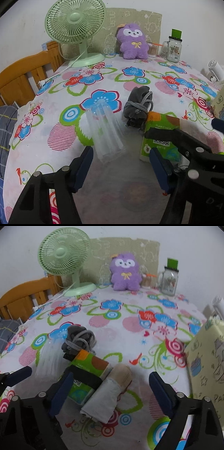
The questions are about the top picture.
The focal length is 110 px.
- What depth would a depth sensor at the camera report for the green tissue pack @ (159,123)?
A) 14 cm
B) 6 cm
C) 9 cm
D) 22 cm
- A
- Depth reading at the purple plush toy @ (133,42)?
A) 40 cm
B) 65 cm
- A
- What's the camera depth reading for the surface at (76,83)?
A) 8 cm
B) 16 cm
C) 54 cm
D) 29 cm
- D
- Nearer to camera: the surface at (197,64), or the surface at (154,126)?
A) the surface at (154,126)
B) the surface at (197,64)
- A
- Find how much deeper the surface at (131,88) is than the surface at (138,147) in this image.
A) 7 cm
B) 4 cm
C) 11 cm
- C
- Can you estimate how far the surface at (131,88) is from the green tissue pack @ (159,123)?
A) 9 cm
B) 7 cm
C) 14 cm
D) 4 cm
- C
